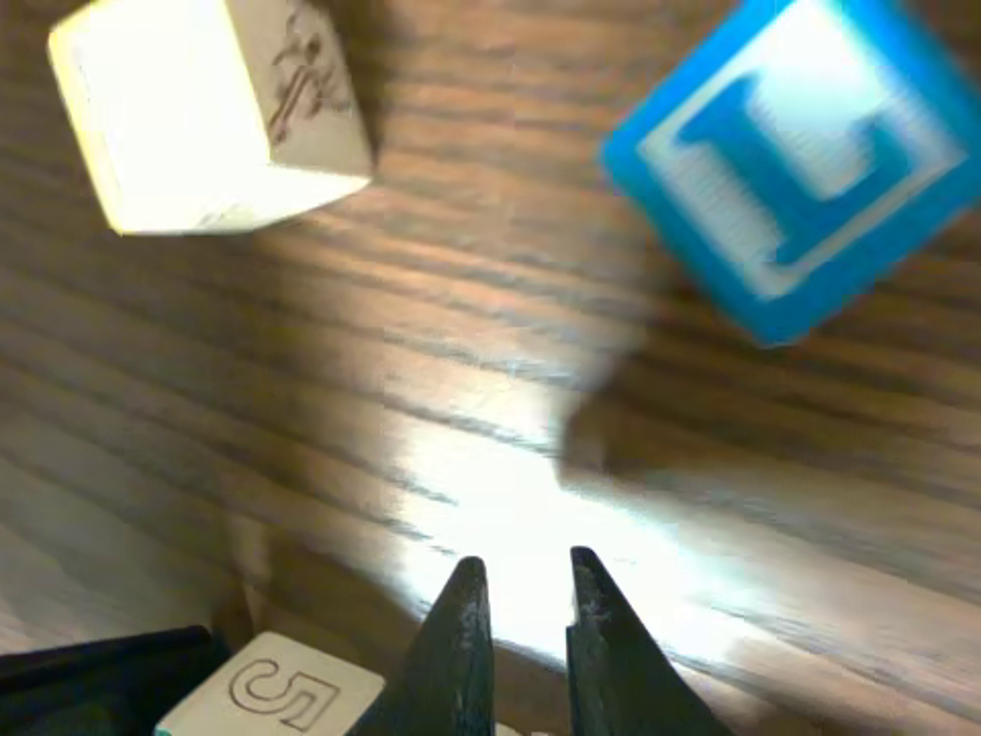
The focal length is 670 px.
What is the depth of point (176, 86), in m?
0.09
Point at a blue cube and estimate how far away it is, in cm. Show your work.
Position in the image: (816, 142)
Endpoints: (711, 39), (903, 257)
Span in the image = √((903 - 711)² + (257 - 39)²) = 290 px
Real span ≈ 3.0 cm
Depth = focal length · real span / span in the image = 670 · 3.0 / 290 = 6.9 cm
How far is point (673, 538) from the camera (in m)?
0.11
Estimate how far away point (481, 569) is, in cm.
8.8
